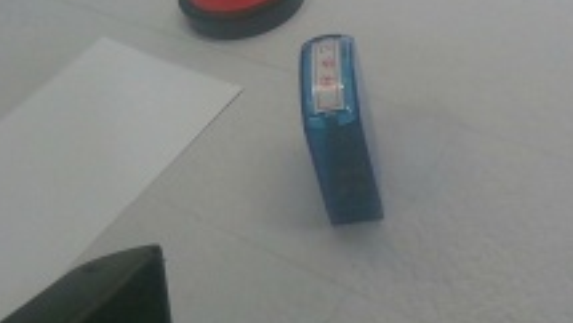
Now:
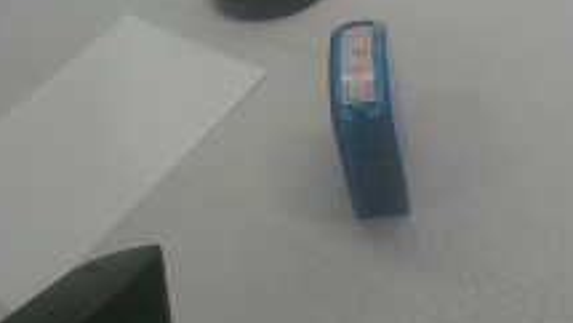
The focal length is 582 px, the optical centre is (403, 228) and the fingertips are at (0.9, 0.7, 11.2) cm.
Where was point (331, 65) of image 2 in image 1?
[302, 77]
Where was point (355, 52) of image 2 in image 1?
[324, 63]
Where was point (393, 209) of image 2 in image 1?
[366, 214]
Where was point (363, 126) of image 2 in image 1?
[334, 134]
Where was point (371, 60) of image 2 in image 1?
[340, 71]
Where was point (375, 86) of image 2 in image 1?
[344, 95]
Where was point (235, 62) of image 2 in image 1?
[210, 80]
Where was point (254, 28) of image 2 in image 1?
[227, 46]
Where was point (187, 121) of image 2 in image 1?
[164, 137]
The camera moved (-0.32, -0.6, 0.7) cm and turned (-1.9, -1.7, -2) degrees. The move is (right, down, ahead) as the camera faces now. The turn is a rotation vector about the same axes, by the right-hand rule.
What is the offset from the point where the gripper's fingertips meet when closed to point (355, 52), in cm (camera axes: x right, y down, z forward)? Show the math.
Match in image 1: (324, 63)
Lens distortion: small
Without the rotation = (324, 63) rotated by (1.9, 1.7, 2) degrees = (347, 40)
Parallax in y = 40 − 52 = -12 px
Pixels from centre = 40 − 228 = -188 px
Depth = (focal length × move down − pixels from centre × move ahead) / parallax = (582 × (-0.6) − (-188) × 0.7) / (-12) = (-349.2 − (-131.6)) / (-12) = -217.6 / (-12) = 18.1 cm
Right of the camera = (x − centre x) × depth / focal length = (355 − 403) × 18.1 / 582 = -1.5 cm
Down from the camera = (y − centre y) × depth / focal length = (52 − 228) × 18.1 / 582 = -5.5 cm
Offset = (right, down, depth) − fingertips = (-1.5, -5.5, 18.1) − (0.9, 0.7, 11.2) = (-2.4, -6.2, 6.9) cm
Would the fingertips close on that exact spot? no
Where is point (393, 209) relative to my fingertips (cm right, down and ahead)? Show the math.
Match in image 1: (366, 214)
Lens distortion: small
Without the rotation = (366, 214) rotated by (1.9, 1.7, 2) degrees = (384, 194)
Parallax in y = 194 − 209 = -15 px
Pixels from centre = 194 − 228 = -34 px
Depth = (focal length × move down − pixels from centre × move ahead) / parallax = (582 × (-0.6) − (-34) × 0.7) / (-15) = (-349.2 − (-23.8)) / (-15) = -325.4 / (-15) = 21.7 cm
Right of the camera = (x − centre x) × depth / focal length = (393 − 403) × 21.7 / 582 = -0.4 cm
Down from the camera = (y − centre y) × depth / focal length = (209 − 228) × 21.7 / 582 = -0.7 cm
Offset = (right, down, depth) − fingertips = (-0.4, -0.7, 21.7) − (0.9, 0.7, 11.2) = (-1.3, -1.4, 10.5) cm
Would the fingertips close on that exact spot? no
